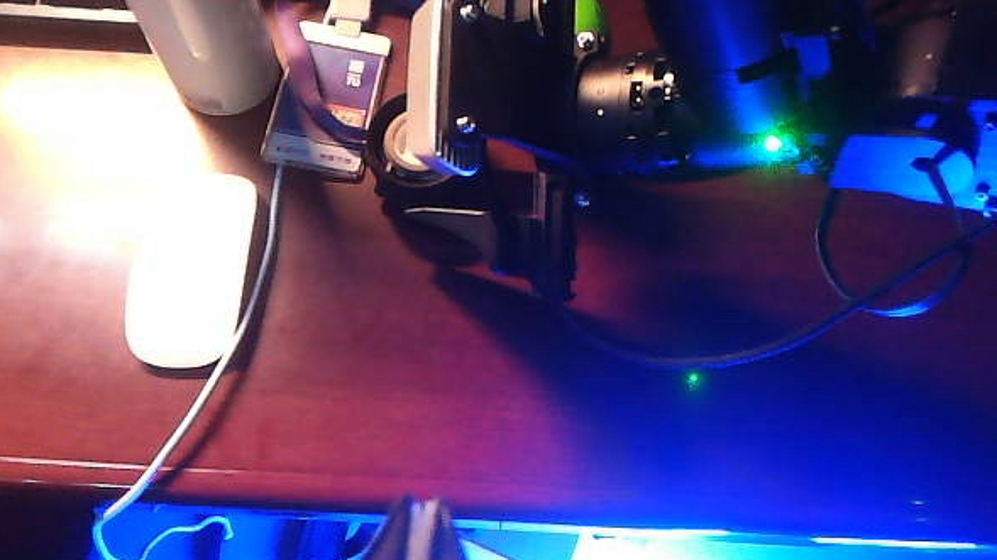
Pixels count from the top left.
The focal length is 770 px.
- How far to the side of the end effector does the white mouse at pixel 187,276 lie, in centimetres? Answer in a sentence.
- For the fingers to line up with the white mouse at pixel 187,276, the hand should shift 16.1 cm left.
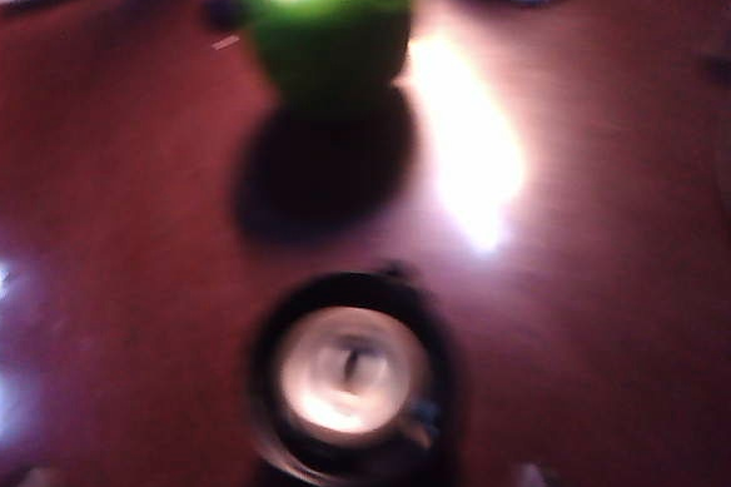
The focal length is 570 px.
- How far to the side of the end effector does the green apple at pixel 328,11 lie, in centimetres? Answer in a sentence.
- For the fingers to line up with the green apple at pixel 328,11, the hand should shift 0.2 cm right.
